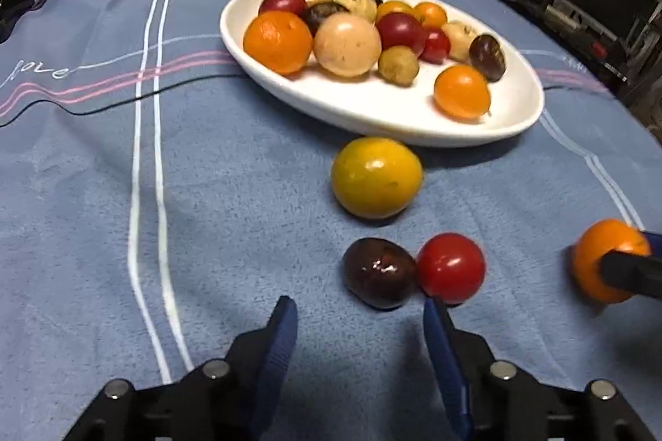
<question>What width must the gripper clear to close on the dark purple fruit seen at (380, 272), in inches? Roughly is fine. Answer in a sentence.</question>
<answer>The breadth of the dark purple fruit seen at (380, 272) is about 1 in.</answer>
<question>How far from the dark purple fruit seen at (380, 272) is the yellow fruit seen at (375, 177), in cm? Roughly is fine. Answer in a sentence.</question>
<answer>Measured point to point, the yellow fruit seen at (375, 177) and the dark purple fruit seen at (380, 272) are 4 cm apart.</answer>
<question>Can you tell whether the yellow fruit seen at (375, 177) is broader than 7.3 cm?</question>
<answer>no</answer>
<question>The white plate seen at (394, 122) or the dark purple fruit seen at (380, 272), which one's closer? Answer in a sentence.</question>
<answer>Between the dark purple fruit seen at (380, 272) and the white plate seen at (394, 122), the one closer to the camera is the dark purple fruit.</answer>
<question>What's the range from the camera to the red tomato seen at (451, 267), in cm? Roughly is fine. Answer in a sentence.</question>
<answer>Looking through the camera, the red tomato seen at (451, 267) is about 13 cm away.</answer>
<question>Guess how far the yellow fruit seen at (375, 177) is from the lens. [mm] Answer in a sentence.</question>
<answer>The distance between the lens and the yellow fruit seen at (375, 177) is 146 mm.</answer>
